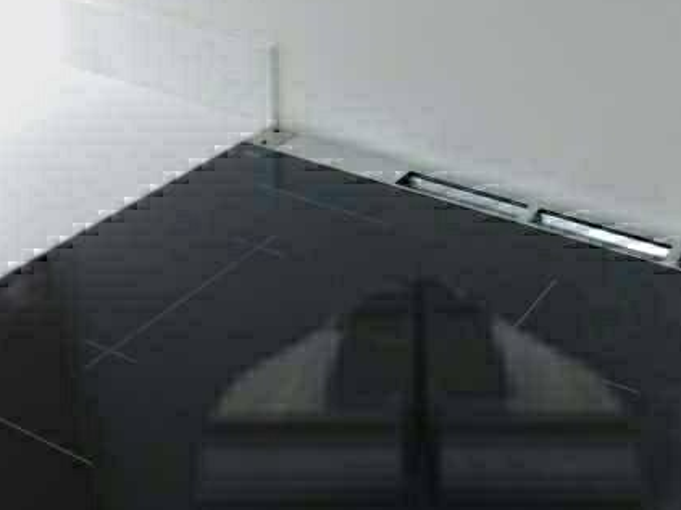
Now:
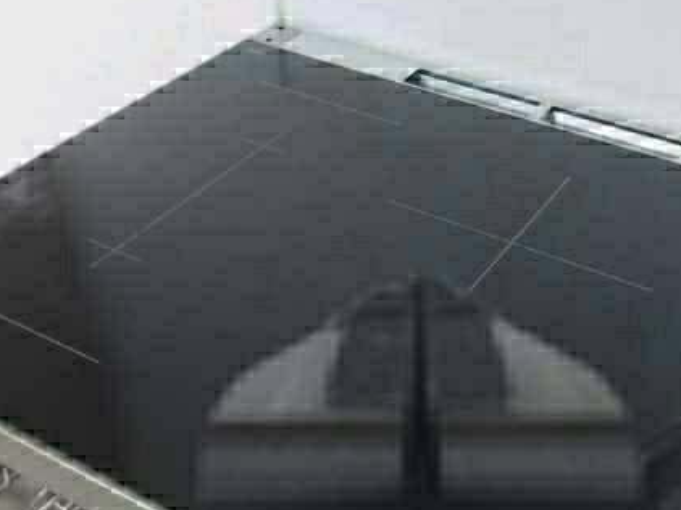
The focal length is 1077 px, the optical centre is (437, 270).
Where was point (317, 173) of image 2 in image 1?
[311, 275]
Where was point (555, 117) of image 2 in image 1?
[543, 219]
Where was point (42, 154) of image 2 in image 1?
[40, 257]
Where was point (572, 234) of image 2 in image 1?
[560, 337]
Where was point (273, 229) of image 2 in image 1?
[267, 331]
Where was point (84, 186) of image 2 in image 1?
[83, 288]
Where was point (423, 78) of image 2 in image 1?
[414, 180]
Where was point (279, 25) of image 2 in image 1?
[276, 127]
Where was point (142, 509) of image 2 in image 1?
out of view
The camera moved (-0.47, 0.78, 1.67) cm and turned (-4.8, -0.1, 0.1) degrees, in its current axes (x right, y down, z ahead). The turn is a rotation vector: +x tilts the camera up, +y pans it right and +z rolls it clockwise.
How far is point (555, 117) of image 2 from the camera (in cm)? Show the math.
In image 1: (543, 219)
Lens distortion: small
Without the rotation = (543, 219) rotated by (4.8, 0.1, -0.1) degrees = (546, 128)
Disparity in y = 128 - 117 = 11 px
Pixels from centre = 128 - 270 = -142 px
Depth = (focal length * move down - pixels from centre * move ahead) / disparity = (1077 * 0.78 - (-142) * 1.67) / 11 = (840.06 - (-237.14)) / 11 = 1077.2 / 11 = 97.9 cm
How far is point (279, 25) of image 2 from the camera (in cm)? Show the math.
In image 1: (276, 127)
Lens distortion: small
Without the rotation = (276, 127) rotated by (4.8, 0.1, -0.1) degrees = (275, 34)
Disparity in y = 34 - 25 = 9 px, too small to triangulate
Estimated depth ≈ 106.6 cm
